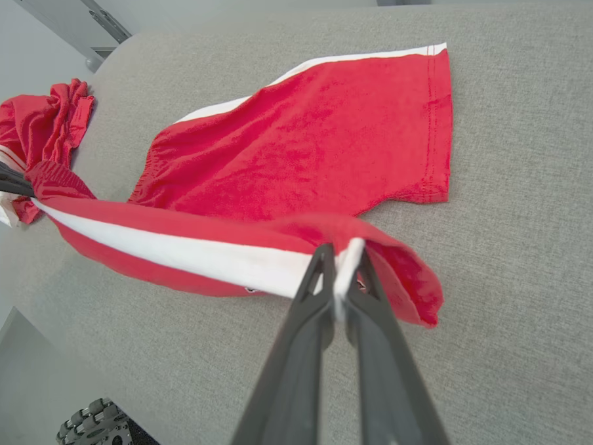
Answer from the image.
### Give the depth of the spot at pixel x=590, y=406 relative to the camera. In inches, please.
6.2 inches.

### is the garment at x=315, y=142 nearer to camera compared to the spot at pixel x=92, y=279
Yes.

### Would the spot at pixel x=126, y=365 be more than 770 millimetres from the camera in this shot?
No.

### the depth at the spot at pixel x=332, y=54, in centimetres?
34.9 centimetres.

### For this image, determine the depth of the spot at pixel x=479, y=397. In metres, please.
0.184 metres.

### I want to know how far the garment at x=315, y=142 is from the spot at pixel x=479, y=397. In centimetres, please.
22.8 centimetres.

